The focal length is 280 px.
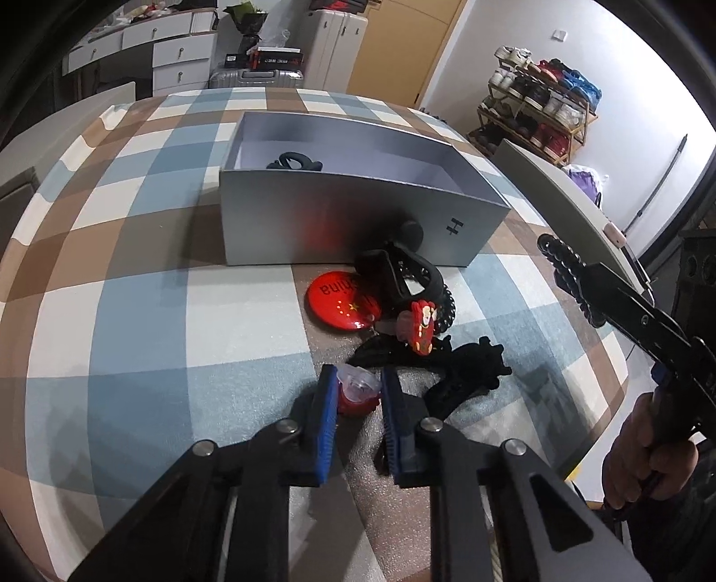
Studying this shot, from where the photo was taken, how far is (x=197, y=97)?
31.1cm

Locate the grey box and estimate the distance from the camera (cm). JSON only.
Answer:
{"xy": [349, 224], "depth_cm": 14.6}

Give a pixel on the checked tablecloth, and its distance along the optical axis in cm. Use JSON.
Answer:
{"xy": [134, 314], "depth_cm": 11.4}

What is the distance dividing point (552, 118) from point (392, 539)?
1642mm

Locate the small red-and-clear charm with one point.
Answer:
(358, 392)

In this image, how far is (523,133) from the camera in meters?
1.09

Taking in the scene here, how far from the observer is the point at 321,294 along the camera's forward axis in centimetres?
14.9

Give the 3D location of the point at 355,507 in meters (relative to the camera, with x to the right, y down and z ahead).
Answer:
(-0.001, 0.088, 0.098)

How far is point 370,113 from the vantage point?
0.40 m

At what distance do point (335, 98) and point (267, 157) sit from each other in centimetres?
36.1

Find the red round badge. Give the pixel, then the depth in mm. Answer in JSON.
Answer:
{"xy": [343, 302], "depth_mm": 148}

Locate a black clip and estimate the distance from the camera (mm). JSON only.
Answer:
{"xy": [398, 273], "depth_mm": 138}

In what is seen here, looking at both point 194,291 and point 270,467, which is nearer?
point 270,467

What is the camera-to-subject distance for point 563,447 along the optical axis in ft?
0.46

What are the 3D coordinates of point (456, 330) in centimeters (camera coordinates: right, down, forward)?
(6.3, 1.5, 17.0)

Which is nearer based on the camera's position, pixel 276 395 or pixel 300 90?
pixel 276 395

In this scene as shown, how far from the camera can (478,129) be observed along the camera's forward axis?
1422mm

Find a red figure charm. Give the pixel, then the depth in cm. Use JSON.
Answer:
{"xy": [422, 325], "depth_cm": 12.9}

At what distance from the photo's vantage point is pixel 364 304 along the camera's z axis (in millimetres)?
152

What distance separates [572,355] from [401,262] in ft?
0.64

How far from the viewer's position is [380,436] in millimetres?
120

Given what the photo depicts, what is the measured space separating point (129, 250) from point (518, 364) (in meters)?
0.28

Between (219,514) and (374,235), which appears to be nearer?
(219,514)
